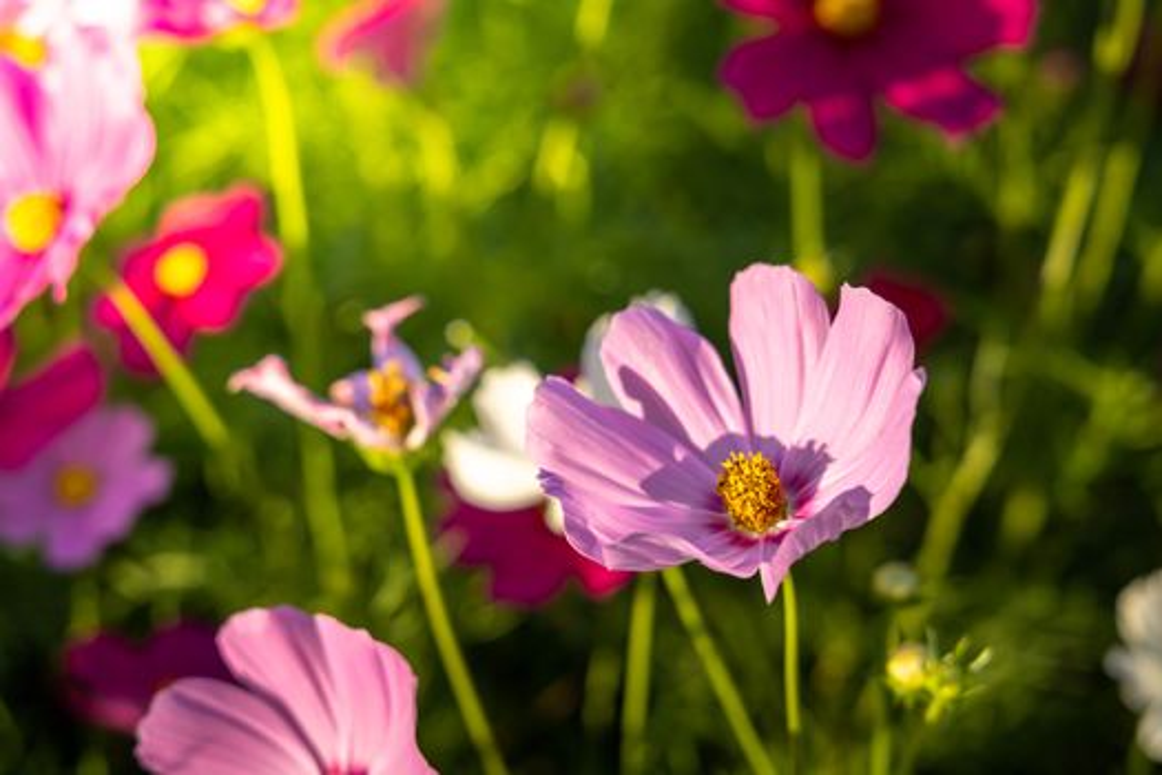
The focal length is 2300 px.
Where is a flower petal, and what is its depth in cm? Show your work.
Location: (775, 344)
Edge pixels: (773, 437), (777, 266)
Size in the image = √((777 − 773)² + (437 − 266)²) = 171 px
Physical size ≈ 3.0 cm
Depth = focal length × physical size / size in the image = 2300 × 3.0 / 171 = 40.4 cm
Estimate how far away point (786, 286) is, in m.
0.393
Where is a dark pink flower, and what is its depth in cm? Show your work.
Location: (195, 271)
Edge pixels: (120, 344), (262, 202)
Size in the image = √((262 − 120)² + (344 − 202)²) = 201 px
Physical size ≈ 5.3 cm
Depth = focal length × physical size / size in the image = 2300 × 5.3 / 201 = 60.6 cm
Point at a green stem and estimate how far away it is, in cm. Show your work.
Location: (299, 311)
Edge pixels: (264, 36), (335, 594)
Size in the image = √((335 − 264)² + (594 − 36)²) = 562 px
Physical size ≈ 14.8 cm
Depth = focal length × physical size / size in the image = 2300 × 14.8 / 562 = 60.6 cm
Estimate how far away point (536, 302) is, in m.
0.720
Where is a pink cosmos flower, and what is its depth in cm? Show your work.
Location: (727, 439)
Edge pixels: (550, 492), (921, 373)
Size in the image = √((921 − 550)² + (492 − 373)²) = 390 px
Physical size ≈ 6.8 cm
Depth = focal length × physical size / size in the image = 2300 × 6.8 / 390 = 40.1 cm
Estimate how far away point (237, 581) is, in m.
0.671
